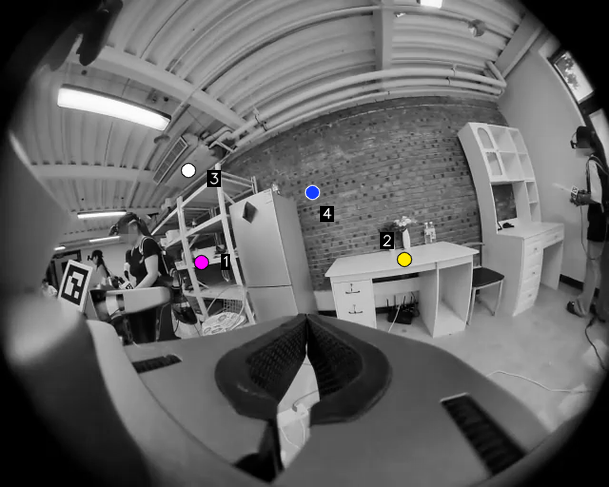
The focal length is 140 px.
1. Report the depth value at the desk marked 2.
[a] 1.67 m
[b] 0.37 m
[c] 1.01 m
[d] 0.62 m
[c]
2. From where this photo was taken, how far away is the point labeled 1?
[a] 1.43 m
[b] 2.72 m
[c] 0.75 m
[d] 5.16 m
[a]
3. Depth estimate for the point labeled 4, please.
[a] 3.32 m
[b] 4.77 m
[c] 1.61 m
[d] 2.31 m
[c]
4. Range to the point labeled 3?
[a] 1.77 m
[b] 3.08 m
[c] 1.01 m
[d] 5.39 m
[a]
